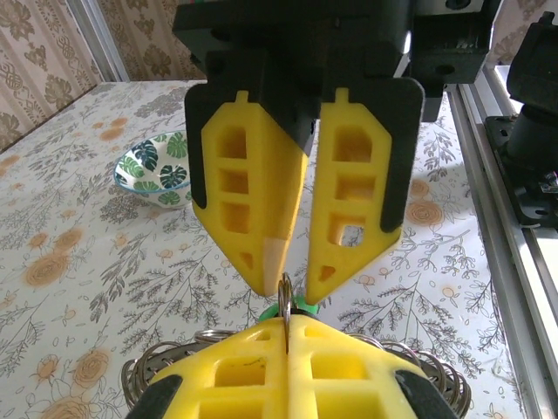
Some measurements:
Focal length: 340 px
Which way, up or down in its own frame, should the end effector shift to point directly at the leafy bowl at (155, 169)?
Down.

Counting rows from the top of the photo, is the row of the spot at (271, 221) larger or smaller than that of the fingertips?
Smaller.

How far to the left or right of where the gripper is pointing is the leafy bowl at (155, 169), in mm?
Left by 162 mm.

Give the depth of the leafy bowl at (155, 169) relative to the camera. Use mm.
428 mm.

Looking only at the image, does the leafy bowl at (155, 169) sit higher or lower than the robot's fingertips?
Higher.

